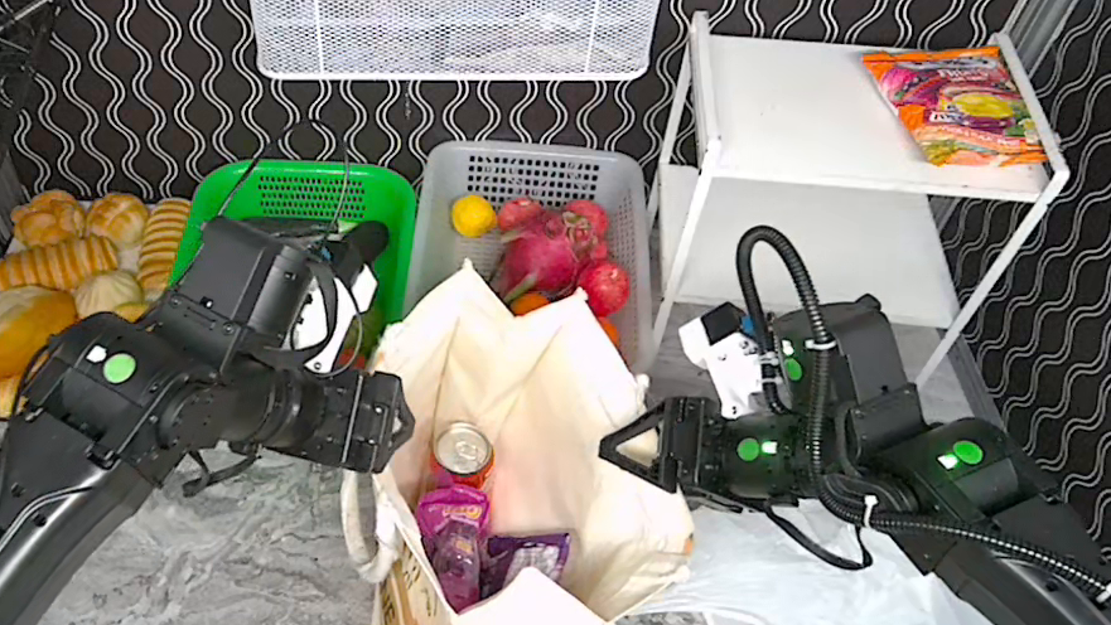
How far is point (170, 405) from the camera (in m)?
0.458
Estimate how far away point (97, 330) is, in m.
0.475
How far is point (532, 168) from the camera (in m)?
1.179
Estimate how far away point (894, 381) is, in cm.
57.0
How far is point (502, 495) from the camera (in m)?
0.960
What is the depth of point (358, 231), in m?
1.175
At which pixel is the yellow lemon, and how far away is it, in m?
(472, 214), 1.176 m
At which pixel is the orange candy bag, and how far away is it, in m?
(959, 107), 0.811 m
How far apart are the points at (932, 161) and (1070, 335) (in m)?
0.333
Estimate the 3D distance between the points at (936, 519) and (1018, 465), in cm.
6.0
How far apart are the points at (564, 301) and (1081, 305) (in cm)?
57.9
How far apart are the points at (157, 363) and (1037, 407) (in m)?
0.987
